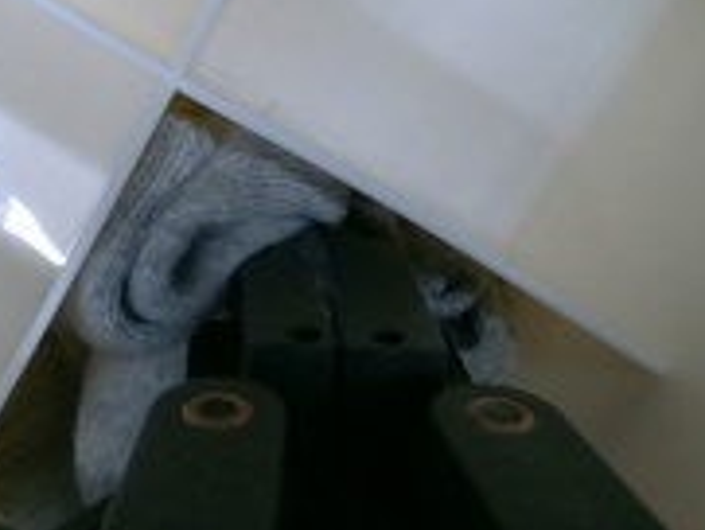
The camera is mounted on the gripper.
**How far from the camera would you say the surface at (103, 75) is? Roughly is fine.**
Looks like 12cm.

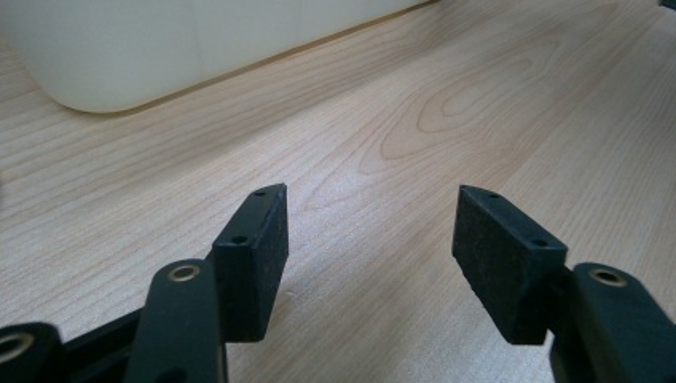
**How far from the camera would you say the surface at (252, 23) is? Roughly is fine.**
Looks like 16cm.

